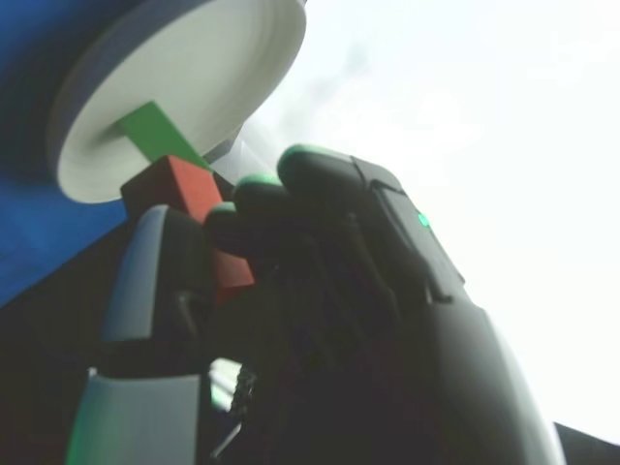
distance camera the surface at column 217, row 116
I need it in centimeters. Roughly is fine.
Somewhere near 24 centimeters.
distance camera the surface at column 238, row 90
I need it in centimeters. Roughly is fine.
Somewhere near 24 centimeters.
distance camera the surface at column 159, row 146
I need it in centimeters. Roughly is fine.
Somewhere near 20 centimeters.
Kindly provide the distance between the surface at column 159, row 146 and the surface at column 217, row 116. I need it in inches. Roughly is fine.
Somewhere around 2 inches.
